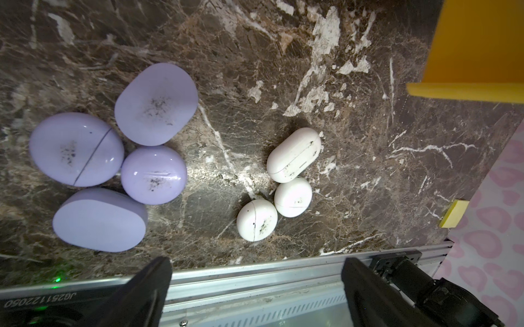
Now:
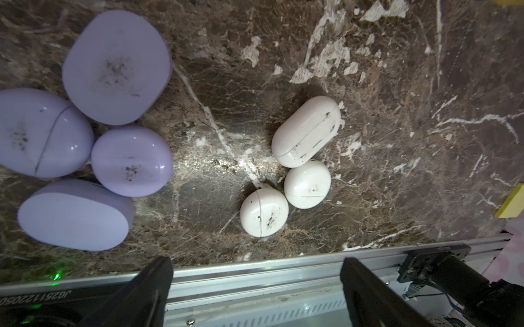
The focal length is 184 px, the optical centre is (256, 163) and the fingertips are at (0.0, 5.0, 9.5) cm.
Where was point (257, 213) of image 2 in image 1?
[252, 220]
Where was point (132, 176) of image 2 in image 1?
[154, 187]
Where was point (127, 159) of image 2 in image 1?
[153, 173]
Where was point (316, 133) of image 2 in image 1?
[303, 156]
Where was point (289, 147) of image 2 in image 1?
[281, 166]
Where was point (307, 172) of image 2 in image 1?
[293, 187]
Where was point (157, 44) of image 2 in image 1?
[191, 88]
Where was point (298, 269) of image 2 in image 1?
[282, 272]
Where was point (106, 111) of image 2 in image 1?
[144, 135]
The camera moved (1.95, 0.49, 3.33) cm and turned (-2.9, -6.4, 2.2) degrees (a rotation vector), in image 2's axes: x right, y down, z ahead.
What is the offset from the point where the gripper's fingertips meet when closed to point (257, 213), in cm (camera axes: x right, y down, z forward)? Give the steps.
Same point in image 1: (252, 220)
Lens distortion: small
Without the rotation = (252, 220) rotated by (2.9, 6.4, -2.2) degrees = (275, 210)
Parallax in x = 275 - 257 = 18 px
Pixels from centre = 275 - 256 = 19 px
Depth = (focal length × move right - pixels from centre × move ahead) / parallax = (184 × 1.95 - 19 × 3.33) / 18 = (358.8 - 63.27) / 18 = 295.53 / 18 = 16.4 cm
Right of the camera ≈ 0.1 cm
Down from the camera ≈ 4.2 cm
From the fingertips = (right, down, depth) - fingertips = (0.1, 4.2, 16.4) - (0.0, 5.0, 9.5) = (0.1, -0.8, 6.9) cm
Is that point where the fingertips would close? no
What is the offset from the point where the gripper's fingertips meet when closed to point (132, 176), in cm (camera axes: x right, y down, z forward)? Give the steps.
Same point in image 1: (154, 187)
Lens distortion: small
Without the rotation = (154, 187) rotated by (2.9, 6.4, -2.2) degrees = (181, 180)
Parallax in x = 181 - 132 = 49 px
Pixels from centre = 181 - 256 = -75 px
Depth = (focal length × move right - pixels from centre × move ahead) / parallax = (184 × 1.95 - (-75) × 3.33) / 49 = (358.8 - (-249.75)) / 49 = 608.55 / 49 = 12.4 cm
Right of the camera = (x - centre x) × depth / focal length = (132 - 256) × 12.4 / 184 = -8.4 cm
Down from the camera = (y - centre y) × depth / focal length = (176 - 163) × 12.4 / 184 = 0.9 cm
From the fingertips = (right, down, depth) - fingertips = (-8.4, 0.9, 12.4) - (0.0, 5.0, 9.5) = (-8.4, -4.1, 2.9) cm
Is that point where the fingertips would close? no
